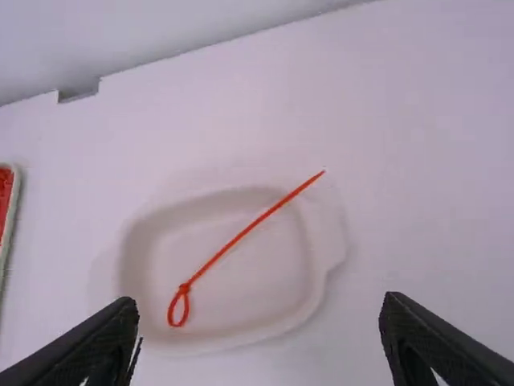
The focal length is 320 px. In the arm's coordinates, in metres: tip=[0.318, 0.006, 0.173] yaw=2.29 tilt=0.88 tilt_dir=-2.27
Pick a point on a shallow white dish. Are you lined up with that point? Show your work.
Shallow white dish: pixel (265, 287)
Spot straight below the gripper: (303, 327)
Offset right in the picture ≈ -0.034 m
Offset up in the picture ≈ 0.035 m
Picture right, in the arm's axes = (cos(yaw), sin(yaw)) = (cos(2.29), sin(2.29)) = (-0.659, 0.752)
Picture up, in the arm's axes = (-sin(yaw), cos(yaw)) = (-0.752, -0.659)
Move = offset right × picture right + offset up × picture up = -0.034 × (-0.659, 0.752) + 0.035 × (-0.752, -0.659) = (-0.004, -0.049) m
Goal = tip + move = (0.318, 0.006) + (-0.004, -0.049) = (0.314, -0.043) m
Distance to move = √((-0.004)² + (-0.049)²) = 0.049 m
Lined up (within 0.02 m)? 0.049 ≥ 0.02, so no
